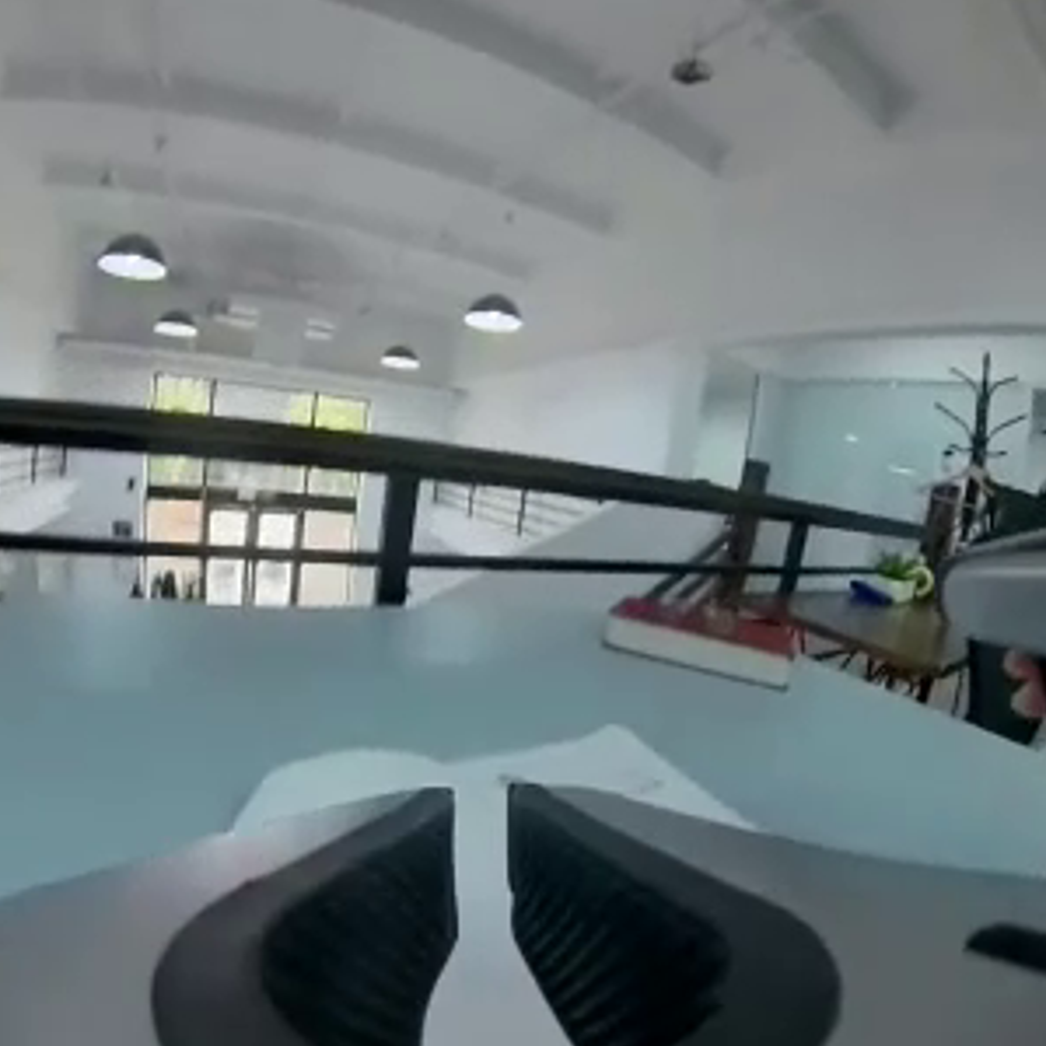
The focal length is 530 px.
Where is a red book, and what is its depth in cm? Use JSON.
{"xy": [715, 641], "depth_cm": 74.1}
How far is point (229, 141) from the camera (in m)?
3.54
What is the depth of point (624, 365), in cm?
493.0
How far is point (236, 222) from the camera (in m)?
4.68
